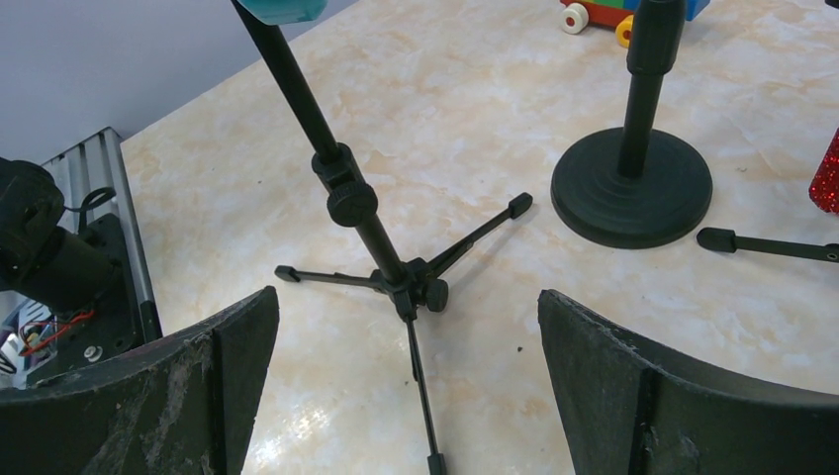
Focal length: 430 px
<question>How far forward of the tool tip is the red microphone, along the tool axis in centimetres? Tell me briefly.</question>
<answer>7.8 cm from the fingertips.</answer>
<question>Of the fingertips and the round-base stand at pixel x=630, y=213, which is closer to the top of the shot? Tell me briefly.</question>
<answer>The round-base stand at pixel x=630, y=213 is closer to the top edge than the fingertips.</answer>
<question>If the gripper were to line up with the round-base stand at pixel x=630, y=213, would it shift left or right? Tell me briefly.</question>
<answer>Right, judging by the image.</answer>
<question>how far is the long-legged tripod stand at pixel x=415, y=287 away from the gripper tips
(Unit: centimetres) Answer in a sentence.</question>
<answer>It's 12.7 cm.</answer>
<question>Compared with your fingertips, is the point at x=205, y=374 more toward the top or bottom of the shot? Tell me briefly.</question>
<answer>The point at x=205, y=374 is closer to the bottom edge than the fingertips.</answer>
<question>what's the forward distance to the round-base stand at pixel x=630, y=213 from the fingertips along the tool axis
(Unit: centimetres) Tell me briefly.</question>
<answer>12.5 cm from the fingertips.</answer>
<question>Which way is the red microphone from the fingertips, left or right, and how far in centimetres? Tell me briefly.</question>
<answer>About 21.1 cm to the right, I think.</answer>
